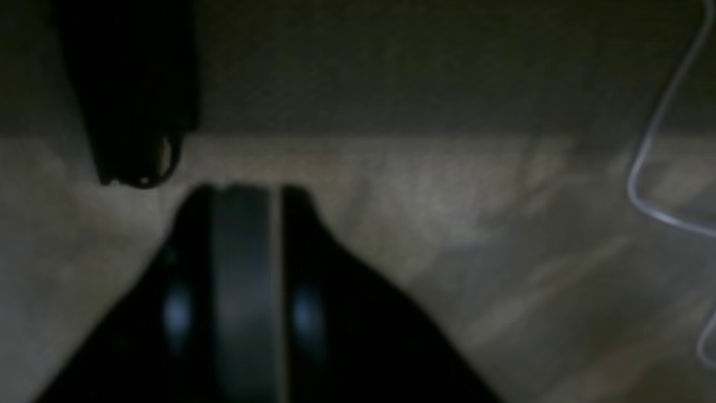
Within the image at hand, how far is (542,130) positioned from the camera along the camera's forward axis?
2.571 ft

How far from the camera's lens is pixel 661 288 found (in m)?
0.967

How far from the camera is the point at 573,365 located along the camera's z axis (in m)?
1.050

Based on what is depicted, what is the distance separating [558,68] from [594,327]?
0.418 metres

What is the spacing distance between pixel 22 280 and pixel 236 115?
38.1 cm

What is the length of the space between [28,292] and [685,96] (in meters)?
0.784

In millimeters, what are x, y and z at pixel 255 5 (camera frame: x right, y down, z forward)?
(-93, -171, 658)

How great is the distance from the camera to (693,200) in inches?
34.34

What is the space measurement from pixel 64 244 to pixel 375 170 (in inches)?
15.11

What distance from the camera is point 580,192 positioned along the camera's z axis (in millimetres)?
847

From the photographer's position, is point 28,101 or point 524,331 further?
point 524,331

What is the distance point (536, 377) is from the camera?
105.9 cm

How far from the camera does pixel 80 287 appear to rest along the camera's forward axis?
885 mm

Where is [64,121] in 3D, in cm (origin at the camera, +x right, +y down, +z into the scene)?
(-30.5, -8.3, 73.0)

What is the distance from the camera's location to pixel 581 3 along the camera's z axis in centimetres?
69.9

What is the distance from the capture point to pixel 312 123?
741 mm

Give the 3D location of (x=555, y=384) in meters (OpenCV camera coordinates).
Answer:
(0.287, 0.272, 1.074)

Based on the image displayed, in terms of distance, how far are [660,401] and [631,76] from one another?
0.605 metres

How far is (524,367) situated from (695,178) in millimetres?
349
